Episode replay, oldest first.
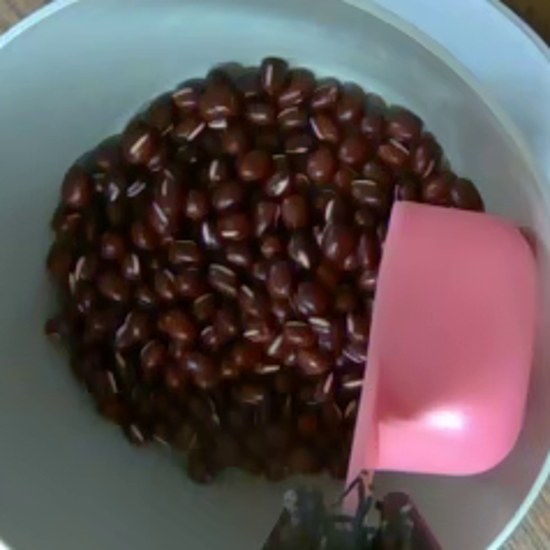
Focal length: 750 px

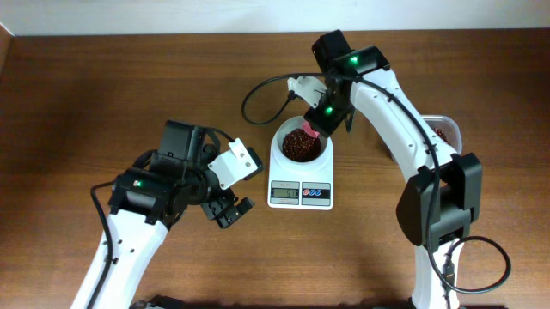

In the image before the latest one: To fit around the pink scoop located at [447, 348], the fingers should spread 0.027m.
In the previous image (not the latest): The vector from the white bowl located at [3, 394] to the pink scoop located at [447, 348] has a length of 0.091m.
